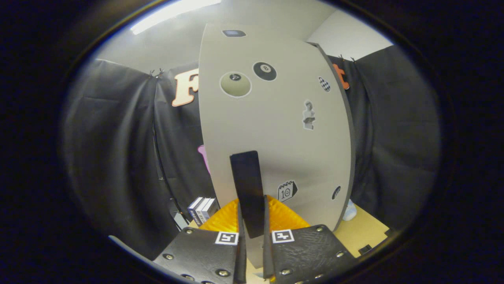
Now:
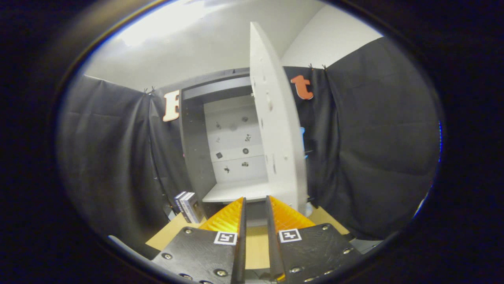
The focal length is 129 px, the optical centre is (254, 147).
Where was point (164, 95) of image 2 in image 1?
[175, 76]
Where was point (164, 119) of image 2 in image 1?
[174, 104]
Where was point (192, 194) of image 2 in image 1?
[211, 201]
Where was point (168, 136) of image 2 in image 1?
[177, 125]
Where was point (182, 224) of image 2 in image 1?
hidden
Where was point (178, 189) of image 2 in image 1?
[190, 193]
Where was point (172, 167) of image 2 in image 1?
[183, 165]
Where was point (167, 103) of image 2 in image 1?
[178, 85]
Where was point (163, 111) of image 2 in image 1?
[172, 95]
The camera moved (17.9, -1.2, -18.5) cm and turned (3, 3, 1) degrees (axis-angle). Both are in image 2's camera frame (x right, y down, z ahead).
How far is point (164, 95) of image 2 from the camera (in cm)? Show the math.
Match in image 1: (175, 76)
Lens distortion: too large to triangulate
Depth by eye: about 85.5 cm
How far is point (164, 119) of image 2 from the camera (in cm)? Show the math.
Match in image 1: (174, 104)
Lens distortion: too large to triangulate
Depth by eye: about 87.2 cm
